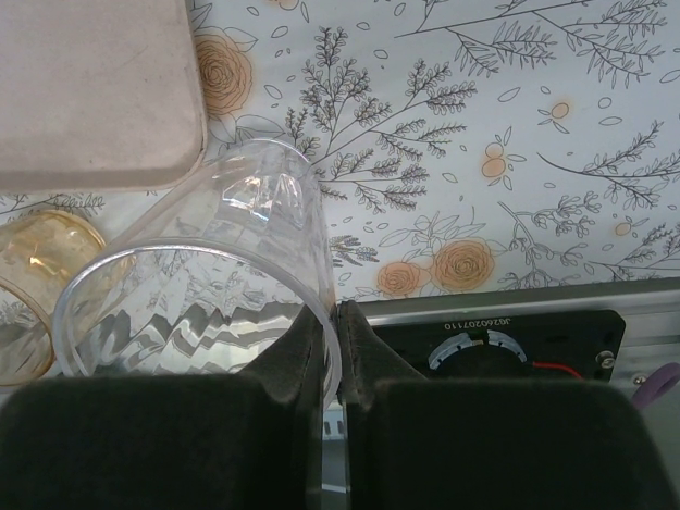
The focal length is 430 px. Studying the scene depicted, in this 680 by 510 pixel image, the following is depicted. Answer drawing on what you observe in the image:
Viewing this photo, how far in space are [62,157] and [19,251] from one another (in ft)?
0.194

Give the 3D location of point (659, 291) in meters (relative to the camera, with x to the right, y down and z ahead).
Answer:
(0.213, 0.025, 0.282)

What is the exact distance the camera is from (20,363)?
21.7 centimetres

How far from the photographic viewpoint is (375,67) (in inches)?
8.31

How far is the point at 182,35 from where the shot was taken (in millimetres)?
201

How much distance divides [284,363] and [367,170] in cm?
16.8

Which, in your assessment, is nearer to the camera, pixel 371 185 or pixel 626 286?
pixel 371 185

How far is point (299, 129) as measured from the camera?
0.227m

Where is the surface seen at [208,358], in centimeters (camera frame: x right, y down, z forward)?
(-5.3, 4.2, 17.4)

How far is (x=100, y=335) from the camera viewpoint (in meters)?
0.146

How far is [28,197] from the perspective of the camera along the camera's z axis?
0.813 feet

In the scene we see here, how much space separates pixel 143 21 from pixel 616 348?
1.134 feet

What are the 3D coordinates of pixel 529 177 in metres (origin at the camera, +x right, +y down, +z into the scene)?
(0.107, -0.044, 0.241)

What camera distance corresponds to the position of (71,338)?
0.136 m

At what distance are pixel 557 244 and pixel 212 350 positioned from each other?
0.693ft

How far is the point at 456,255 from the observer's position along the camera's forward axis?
0.267 metres

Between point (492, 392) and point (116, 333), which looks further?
point (116, 333)

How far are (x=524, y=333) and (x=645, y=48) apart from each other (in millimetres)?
176

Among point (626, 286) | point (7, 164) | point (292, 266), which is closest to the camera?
point (292, 266)

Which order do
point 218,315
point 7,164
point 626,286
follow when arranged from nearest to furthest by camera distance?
point 218,315, point 7,164, point 626,286

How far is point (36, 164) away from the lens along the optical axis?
23.4 centimetres

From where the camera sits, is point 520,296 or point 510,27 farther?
point 520,296

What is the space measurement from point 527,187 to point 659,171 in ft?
0.241
